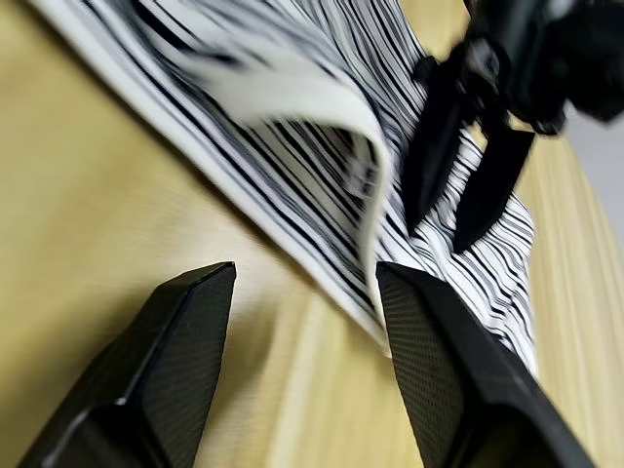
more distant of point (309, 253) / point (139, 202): point (309, 253)
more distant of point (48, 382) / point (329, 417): point (329, 417)
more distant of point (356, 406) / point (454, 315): point (356, 406)
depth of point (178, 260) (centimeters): 10.6
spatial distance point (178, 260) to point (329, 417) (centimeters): 9.2
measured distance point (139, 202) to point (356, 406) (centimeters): 12.6
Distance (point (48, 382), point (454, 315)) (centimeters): 10.4
